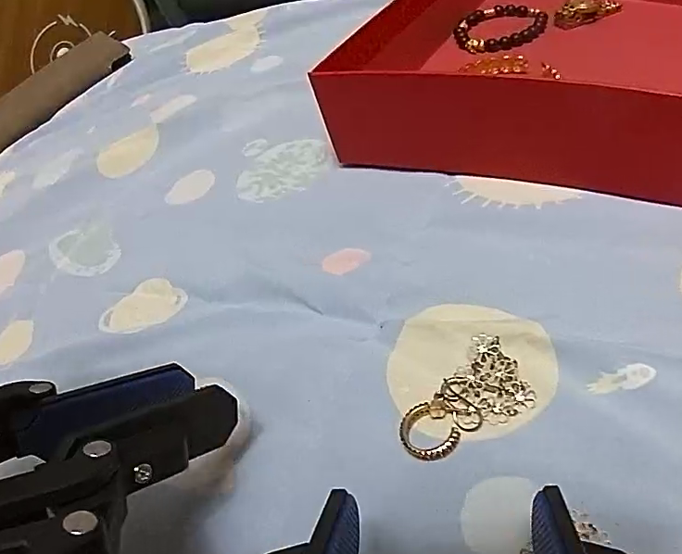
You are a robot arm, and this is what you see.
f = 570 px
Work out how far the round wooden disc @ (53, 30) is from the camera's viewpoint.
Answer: It's roughly 1.033 metres from the lens.
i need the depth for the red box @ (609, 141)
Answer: Around 0.186 metres.
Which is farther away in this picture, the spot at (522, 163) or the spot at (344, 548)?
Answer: The spot at (522, 163) is deeper.
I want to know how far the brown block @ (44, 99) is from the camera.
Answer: I'd estimate 0.527 metres.
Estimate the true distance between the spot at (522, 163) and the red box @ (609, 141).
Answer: About 0.038 metres, straight-line.
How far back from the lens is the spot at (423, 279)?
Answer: Looks like 0.201 metres.
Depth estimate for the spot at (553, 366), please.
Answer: Depth: 0.160 metres.
